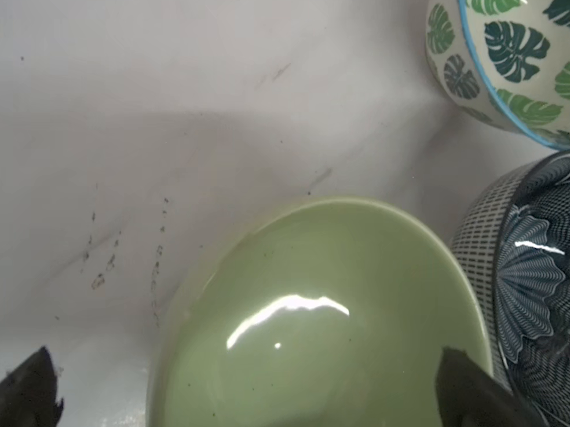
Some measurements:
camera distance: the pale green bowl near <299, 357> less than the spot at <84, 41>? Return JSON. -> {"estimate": false}
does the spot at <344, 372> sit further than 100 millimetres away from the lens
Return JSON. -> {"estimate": true}
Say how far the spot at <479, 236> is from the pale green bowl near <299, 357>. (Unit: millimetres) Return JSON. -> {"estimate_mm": 88}
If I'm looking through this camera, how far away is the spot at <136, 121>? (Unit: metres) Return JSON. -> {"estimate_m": 0.158}
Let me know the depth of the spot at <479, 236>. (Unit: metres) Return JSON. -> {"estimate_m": 0.171}
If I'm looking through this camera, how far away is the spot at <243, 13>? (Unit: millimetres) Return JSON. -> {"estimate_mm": 175}
